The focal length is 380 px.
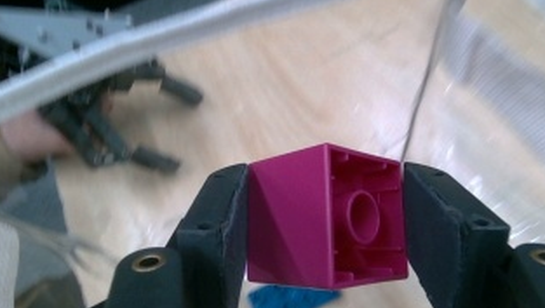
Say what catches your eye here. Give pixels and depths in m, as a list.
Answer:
- magenta brick (326, 216): 0.085 m
- blue brick (291, 305): 0.271 m

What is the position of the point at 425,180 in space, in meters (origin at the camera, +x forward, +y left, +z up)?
(0.088, -0.036, -0.006)

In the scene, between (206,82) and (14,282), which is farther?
(206,82)

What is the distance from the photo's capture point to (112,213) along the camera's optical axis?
1.130 ft

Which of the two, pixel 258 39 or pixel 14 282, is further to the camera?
pixel 258 39

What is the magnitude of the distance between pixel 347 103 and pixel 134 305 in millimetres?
322

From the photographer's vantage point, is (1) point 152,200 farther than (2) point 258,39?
No

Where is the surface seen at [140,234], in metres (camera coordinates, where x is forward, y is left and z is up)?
(0.329, 0.113, -0.069)

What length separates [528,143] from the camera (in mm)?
159

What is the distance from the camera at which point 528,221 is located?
0.903 ft

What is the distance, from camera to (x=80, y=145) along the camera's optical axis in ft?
1.002

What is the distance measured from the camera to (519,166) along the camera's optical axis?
297 millimetres

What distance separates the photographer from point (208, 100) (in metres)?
0.390

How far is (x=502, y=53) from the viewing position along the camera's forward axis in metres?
0.152

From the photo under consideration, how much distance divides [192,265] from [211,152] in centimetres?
29.0

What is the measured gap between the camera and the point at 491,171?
300 millimetres

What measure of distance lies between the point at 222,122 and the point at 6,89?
0.239 metres
